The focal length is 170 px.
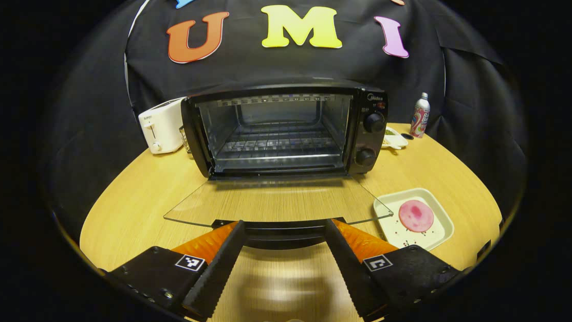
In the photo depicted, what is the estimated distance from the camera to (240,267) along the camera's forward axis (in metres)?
0.157

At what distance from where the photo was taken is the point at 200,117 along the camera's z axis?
0.224m

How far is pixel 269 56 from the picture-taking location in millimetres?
507

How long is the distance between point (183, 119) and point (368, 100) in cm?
27.8

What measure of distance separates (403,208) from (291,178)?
0.203m

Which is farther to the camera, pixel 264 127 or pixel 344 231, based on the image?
pixel 264 127

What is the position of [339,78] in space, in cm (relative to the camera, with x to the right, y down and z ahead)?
(21.5, -37.3, 55.4)

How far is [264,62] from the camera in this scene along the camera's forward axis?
0.518 metres

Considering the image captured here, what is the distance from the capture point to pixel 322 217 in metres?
0.223

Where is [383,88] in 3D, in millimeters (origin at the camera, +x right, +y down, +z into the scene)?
(431, -362, 565)

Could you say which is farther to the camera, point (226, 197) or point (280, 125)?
point (280, 125)

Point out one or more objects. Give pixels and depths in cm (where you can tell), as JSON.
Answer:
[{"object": "white tray", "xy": [440, 234]}, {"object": "black electric oven", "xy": [291, 131], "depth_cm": 39.1}, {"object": "small divided dish", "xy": [393, 139], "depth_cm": 39.5}, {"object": "white toaster", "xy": [160, 126], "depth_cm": 33.9}, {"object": "spray can", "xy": [421, 115], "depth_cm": 38.5}]

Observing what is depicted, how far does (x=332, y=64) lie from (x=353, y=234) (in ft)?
2.175

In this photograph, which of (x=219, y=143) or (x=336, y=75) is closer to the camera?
(x=219, y=143)

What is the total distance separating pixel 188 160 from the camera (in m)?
0.369

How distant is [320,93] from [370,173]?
0.680 feet

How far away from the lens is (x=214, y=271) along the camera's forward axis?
6.8 centimetres

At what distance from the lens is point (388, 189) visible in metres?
0.258
